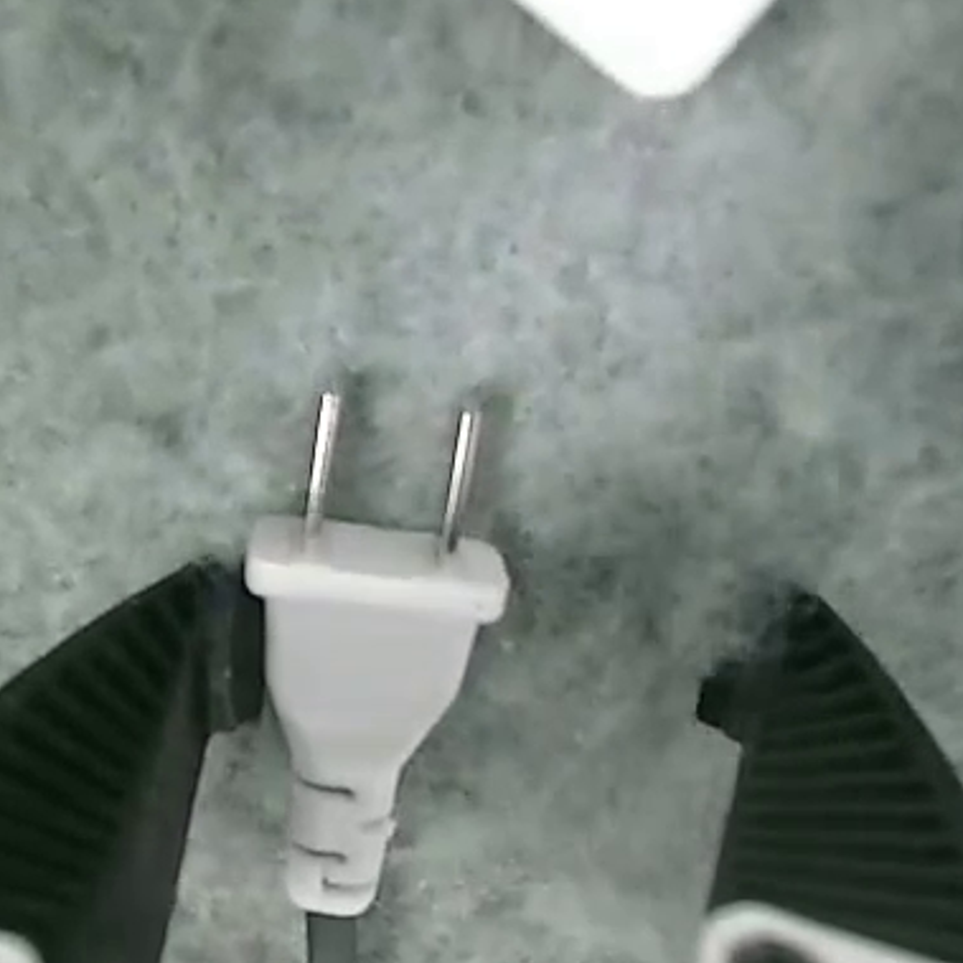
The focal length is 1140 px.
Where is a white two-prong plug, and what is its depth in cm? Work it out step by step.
Location: (377, 608)
Edge pixels: (266, 665), (472, 637)
Size in pixels = sqrt((472 - 266)^2 + (665 - 637)^2) = 208 px
Real size: about 2.0 cm
Distance from the camera = focal length * real size / size in pixels = 1140 * 2.0 / 208 = 11.0 cm
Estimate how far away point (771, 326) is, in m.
0.108
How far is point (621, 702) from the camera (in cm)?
12.5
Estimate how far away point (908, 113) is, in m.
0.101
